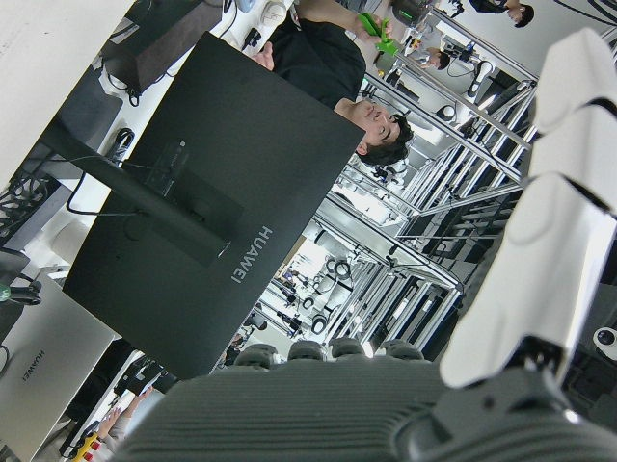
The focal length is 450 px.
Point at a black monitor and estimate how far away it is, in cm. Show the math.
Location: (266, 148)
Endpoints: (122, 335), (285, 82)
Span in pixels = √((285 − 122)² + (335 − 82)²) = 301 px
True span ≈ 52.3 cm
Depth = focal length × true span / span in pixels = 450 × 52.3 / 301 = 78.2 cm
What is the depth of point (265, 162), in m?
0.719
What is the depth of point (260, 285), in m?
0.739
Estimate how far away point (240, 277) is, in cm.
74.1
